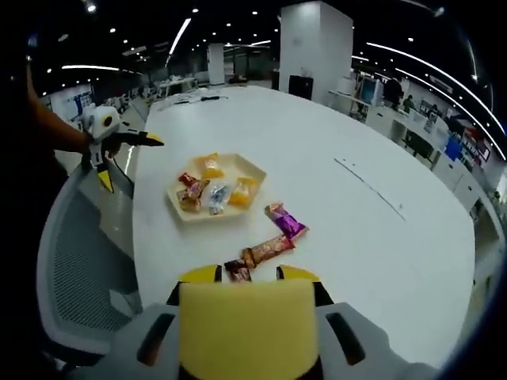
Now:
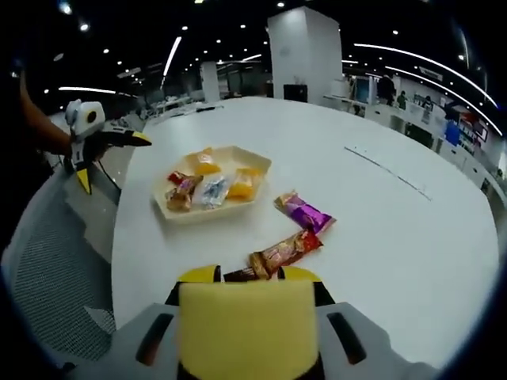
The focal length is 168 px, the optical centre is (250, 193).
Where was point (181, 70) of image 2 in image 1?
[187, 49]
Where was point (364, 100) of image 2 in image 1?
[368, 101]
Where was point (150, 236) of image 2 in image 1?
[167, 230]
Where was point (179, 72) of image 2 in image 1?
[185, 51]
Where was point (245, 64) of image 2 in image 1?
[254, 48]
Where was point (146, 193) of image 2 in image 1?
[158, 189]
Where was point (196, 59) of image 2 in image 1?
[204, 40]
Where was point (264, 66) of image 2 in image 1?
[272, 53]
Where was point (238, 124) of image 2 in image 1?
[240, 122]
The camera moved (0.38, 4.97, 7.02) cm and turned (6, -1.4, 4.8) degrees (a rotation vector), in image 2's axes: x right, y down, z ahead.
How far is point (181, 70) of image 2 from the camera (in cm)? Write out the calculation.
In image 1: (187, 49)
Lens distortion: too large to triangulate
Estimated depth ≈ 437.6 cm
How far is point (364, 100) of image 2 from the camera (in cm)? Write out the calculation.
In image 1: (368, 101)
Lens distortion: too large to triangulate
Estimated depth ≈ 164.2 cm
